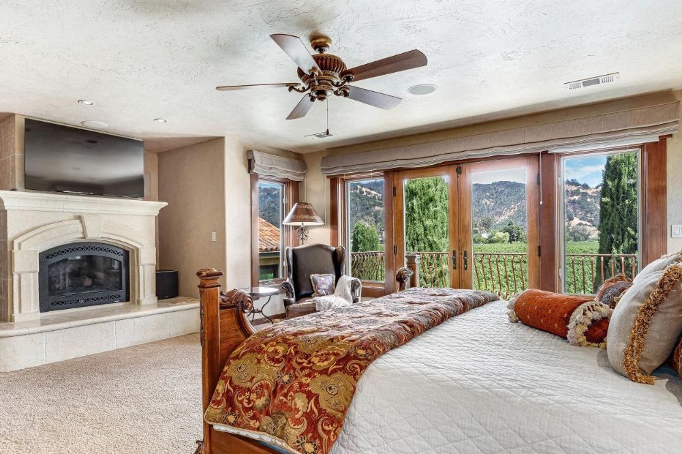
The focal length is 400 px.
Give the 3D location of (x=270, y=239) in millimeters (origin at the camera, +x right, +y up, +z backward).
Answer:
(-1014, -188, -5692)

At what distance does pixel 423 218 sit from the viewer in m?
5.01

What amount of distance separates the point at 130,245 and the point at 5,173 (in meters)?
1.38

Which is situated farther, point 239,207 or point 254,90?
point 239,207

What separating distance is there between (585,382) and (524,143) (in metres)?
3.45

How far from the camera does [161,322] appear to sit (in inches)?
175

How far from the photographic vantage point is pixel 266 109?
3.88 meters

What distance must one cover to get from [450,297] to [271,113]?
8.51ft

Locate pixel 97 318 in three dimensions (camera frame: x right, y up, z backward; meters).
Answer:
(-2.46, -0.92, -3.91)

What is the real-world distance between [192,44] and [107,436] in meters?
2.44

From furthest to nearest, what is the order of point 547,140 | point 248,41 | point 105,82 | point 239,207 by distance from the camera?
point 239,207 > point 547,140 > point 105,82 > point 248,41

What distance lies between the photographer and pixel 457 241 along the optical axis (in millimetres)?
4723

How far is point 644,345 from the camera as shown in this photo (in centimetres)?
128

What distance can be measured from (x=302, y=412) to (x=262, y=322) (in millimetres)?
4000

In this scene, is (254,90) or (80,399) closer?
(80,399)

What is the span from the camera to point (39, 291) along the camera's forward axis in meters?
3.94

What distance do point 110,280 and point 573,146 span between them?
205 inches

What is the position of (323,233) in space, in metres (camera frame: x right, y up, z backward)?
(-0.26, -0.10, -5.76)

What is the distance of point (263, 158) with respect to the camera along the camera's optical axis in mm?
5188

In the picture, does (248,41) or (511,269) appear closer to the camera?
(248,41)

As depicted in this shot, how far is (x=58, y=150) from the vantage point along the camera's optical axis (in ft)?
13.4

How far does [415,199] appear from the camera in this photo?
5068 mm

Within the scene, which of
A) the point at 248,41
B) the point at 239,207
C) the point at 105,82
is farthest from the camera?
the point at 239,207
